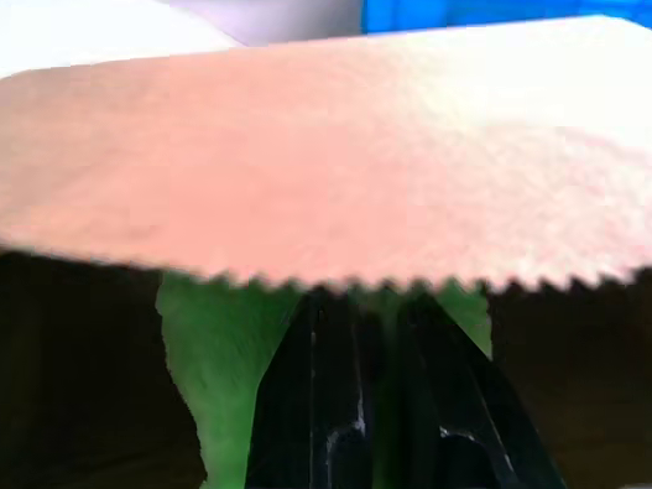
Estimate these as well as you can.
### So how far is pixel column 354, row 305 from the green plush toy seen at column 209, row 362?
32 mm.

### Estimate depth: the green plush toy seen at column 209, row 362.
93 mm.

### Given pixel column 220, row 421 and pixel column 450, row 422, return the one closer to the camera.
Pixel column 450, row 422.

### Camera-to-pixel column 335, row 339 range?
74 mm.

### How much is the distance from pixel column 326, row 369 to pixel column 335, row 339?
6 mm.

### How far back from the lens is pixel column 354, row 305?
82 mm.

### How far does pixel column 407, row 0 lie from the point of view of this shot?
321 mm.

